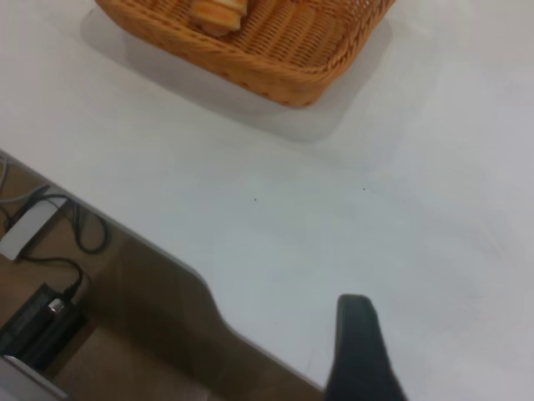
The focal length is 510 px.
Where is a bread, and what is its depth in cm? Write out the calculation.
Pixel: (219, 12)
Edge pixels: (192, 18), (241, 18)
Size in the image = 241 - 192 = 49 px
Actual size ~ 4.9 cm
Depth = focal length * actual size / size in the image = 510 * 4.9 / 49 = 51.0 cm
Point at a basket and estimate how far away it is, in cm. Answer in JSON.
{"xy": [275, 70], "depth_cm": 41.5}
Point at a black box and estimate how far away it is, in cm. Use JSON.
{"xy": [33, 321], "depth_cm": 111.0}
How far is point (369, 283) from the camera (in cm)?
43.3
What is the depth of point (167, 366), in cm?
114.6
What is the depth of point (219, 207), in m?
0.456
